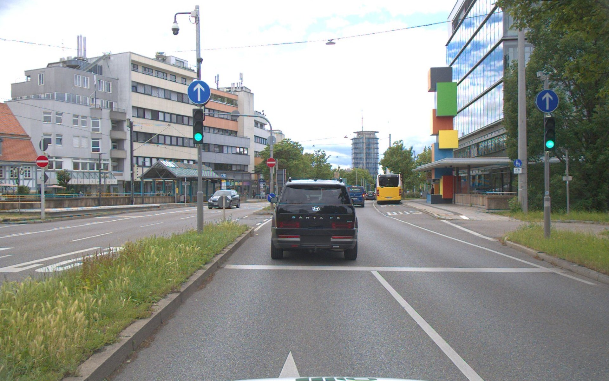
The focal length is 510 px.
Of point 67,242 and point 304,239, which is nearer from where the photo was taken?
point 304,239

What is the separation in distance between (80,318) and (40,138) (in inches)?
2942

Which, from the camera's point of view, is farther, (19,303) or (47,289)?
(47,289)

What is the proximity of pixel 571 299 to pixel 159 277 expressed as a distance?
6.00 m

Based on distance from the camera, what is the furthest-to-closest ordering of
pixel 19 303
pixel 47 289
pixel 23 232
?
pixel 23 232 > pixel 47 289 > pixel 19 303

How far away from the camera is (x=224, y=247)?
11659mm

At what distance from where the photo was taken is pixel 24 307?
4426mm

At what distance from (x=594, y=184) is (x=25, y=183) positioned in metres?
56.5

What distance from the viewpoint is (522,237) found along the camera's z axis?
45.9ft

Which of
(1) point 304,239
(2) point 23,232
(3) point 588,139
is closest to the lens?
(1) point 304,239

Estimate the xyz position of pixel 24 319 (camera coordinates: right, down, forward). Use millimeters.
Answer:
(-2302, 1016, 4131)

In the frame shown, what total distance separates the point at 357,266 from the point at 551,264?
13.4ft

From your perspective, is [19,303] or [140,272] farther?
[140,272]

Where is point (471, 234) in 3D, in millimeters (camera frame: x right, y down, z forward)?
(5775, 1588, 18227)

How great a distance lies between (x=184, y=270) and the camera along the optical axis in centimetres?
813

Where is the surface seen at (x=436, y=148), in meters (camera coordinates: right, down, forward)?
(11.90, -3.50, 48.06)

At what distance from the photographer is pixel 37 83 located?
7504cm

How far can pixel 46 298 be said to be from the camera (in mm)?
5110

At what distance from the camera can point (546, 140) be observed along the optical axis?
28.3 m

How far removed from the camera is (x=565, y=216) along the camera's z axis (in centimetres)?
2480

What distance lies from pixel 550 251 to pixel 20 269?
36.4 ft

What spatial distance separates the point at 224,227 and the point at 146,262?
26.0 feet

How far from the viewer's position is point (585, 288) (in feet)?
26.6
